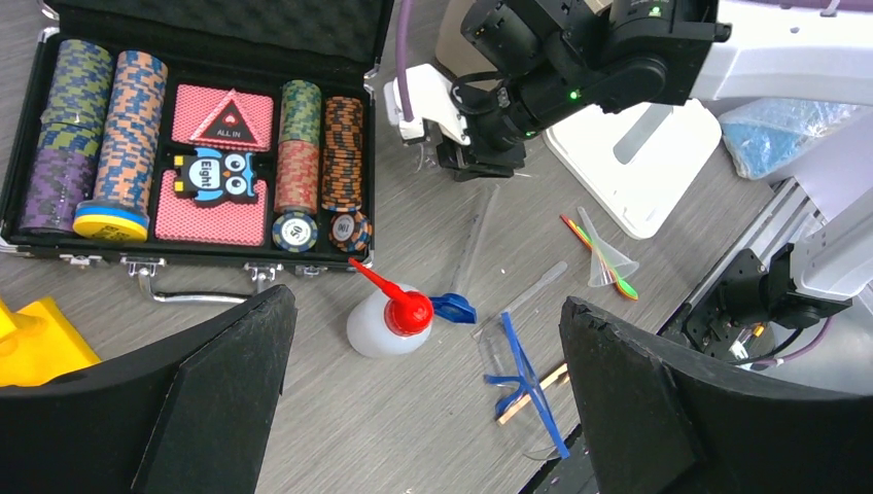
<question>Scanning the image like a line of English text, which would you come to first, the squeeze bottle @ (x=383, y=321) or the goggles @ (x=520, y=381)?</question>
<answer>the squeeze bottle</answer>
<question>If you traced a finger across the picture starting from its right side, would it hit the squeeze bottle @ (x=383, y=321) after the goggles @ (x=520, y=381)?</question>
<answer>yes</answer>
